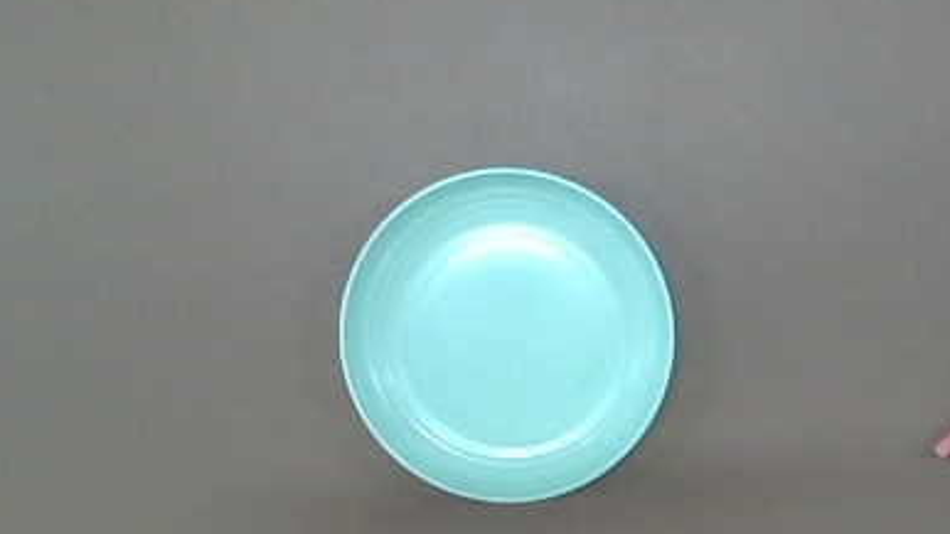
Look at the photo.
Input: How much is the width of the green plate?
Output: roughly 19.9 cm
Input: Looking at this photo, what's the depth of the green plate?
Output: roughly 58.3 cm
